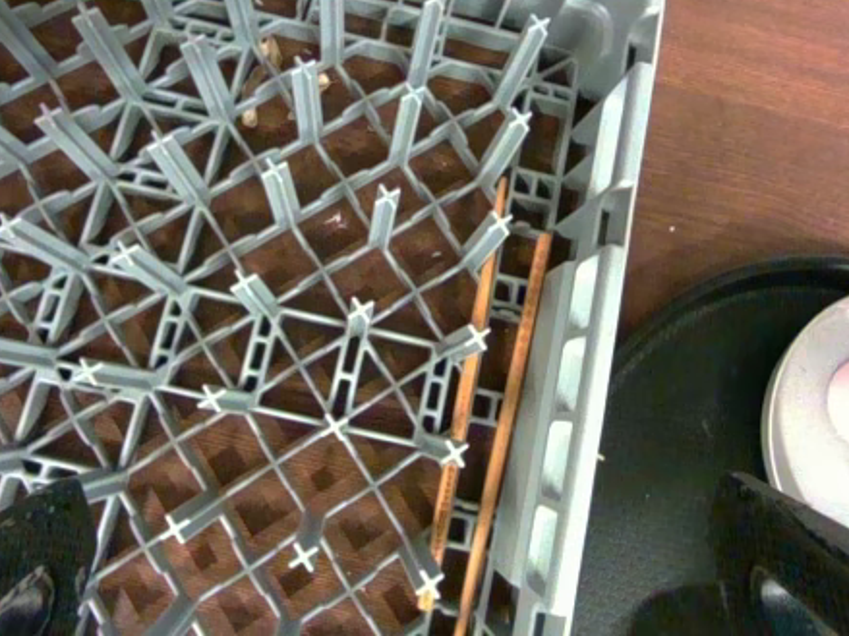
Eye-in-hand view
Q: Is 540 mm more than the distance from the fingertips to the chopsticks at <511, 397>?
A: Yes
Q: How should I move, left or right, to get my gripper in line with the grey dishwasher rack at <175, 289>?
A: Left
Q: how far do I still have to push forward to be even with the grey dishwasher rack at <175, 289>
A rough figure will do.
A: ~240 mm
